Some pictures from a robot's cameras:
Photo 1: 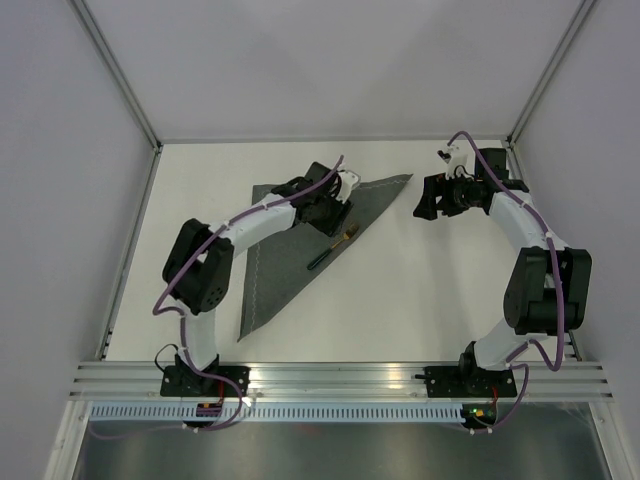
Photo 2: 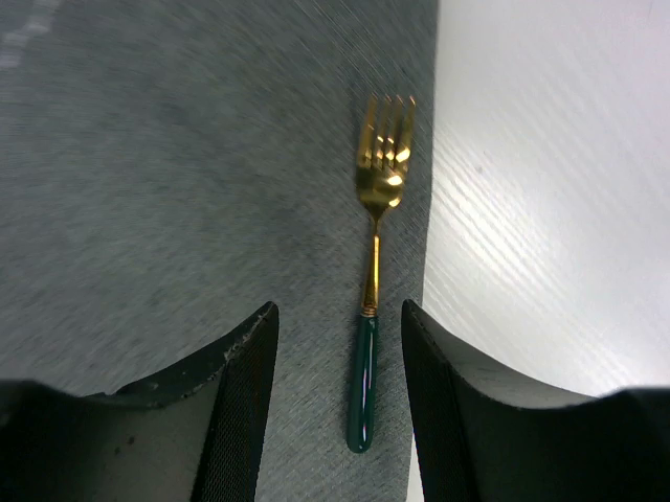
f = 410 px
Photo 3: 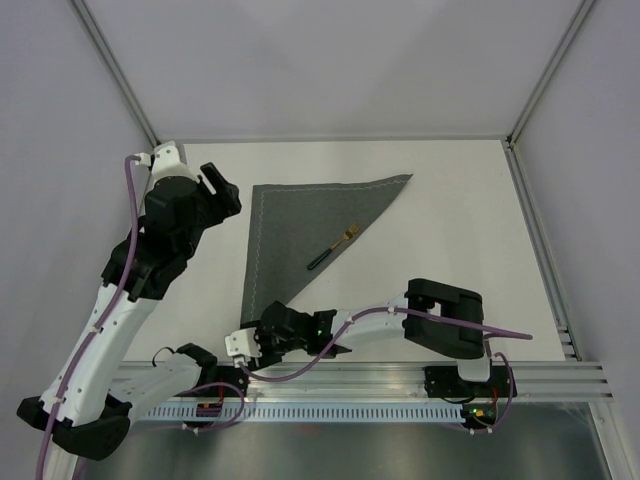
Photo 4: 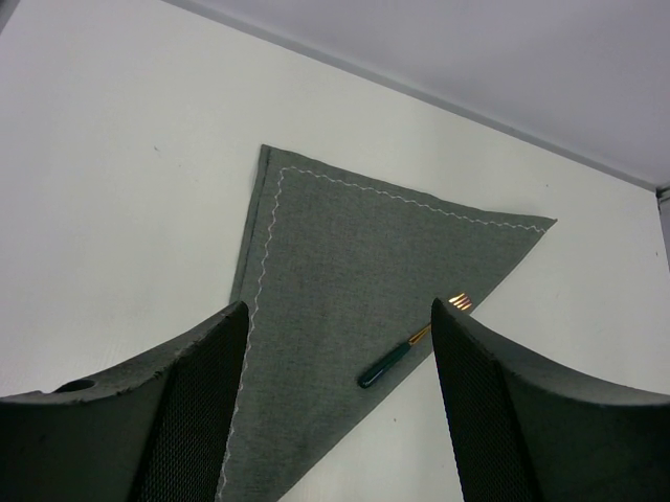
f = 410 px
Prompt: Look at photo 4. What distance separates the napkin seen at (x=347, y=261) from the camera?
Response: Roughly 53 centimeters

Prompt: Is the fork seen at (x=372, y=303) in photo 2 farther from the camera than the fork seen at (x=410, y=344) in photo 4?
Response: Nope

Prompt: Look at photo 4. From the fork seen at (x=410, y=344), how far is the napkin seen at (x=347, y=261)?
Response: Roughly 13 centimeters

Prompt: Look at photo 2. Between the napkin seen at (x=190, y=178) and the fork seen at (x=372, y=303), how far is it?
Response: Roughly 11 centimeters

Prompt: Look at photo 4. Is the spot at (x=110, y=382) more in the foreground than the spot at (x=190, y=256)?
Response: Yep

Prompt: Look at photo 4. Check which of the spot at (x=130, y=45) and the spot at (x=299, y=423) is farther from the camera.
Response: The spot at (x=130, y=45)

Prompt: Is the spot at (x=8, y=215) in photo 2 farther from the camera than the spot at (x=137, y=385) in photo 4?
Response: Yep

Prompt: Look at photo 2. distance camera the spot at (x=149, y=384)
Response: Roughly 8 centimeters

